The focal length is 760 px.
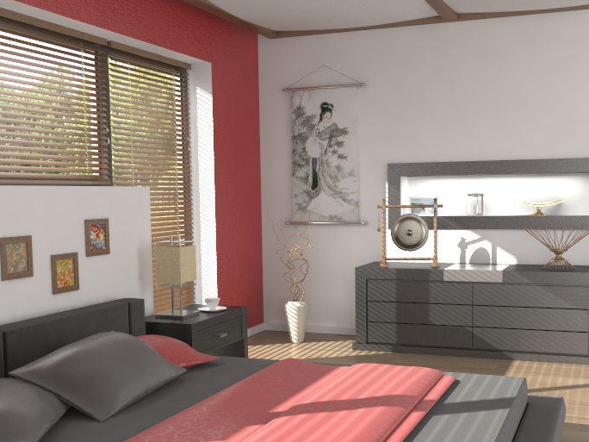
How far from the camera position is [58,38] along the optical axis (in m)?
4.40

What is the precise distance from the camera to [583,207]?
5662 millimetres

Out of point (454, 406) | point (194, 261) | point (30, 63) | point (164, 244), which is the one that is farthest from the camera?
point (164, 244)

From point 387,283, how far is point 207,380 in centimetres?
228

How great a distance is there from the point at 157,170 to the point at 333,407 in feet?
9.59

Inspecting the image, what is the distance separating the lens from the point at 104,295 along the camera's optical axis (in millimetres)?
4289

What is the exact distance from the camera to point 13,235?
365 cm

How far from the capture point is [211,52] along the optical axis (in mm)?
5643

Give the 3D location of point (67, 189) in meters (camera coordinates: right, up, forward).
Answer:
(-1.18, 0.16, 4.02)

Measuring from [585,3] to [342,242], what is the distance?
2.48m

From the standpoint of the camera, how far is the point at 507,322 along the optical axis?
512cm

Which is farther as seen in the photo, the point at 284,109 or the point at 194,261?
the point at 284,109

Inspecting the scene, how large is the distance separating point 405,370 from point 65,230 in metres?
1.90

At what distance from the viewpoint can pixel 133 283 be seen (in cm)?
455

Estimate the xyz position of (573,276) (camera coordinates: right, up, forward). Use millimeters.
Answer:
(1833, -361, 4940)

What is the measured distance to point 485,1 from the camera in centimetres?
487

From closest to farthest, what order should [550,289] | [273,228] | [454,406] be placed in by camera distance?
1. [454,406]
2. [550,289]
3. [273,228]

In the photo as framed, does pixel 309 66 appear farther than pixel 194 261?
Yes

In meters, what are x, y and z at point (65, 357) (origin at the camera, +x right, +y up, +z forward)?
(-0.90, -0.54, 3.00)

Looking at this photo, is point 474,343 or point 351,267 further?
point 351,267

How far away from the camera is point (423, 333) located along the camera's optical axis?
5344mm

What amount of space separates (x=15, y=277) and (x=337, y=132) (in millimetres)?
3124

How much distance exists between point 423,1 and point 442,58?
0.89 metres
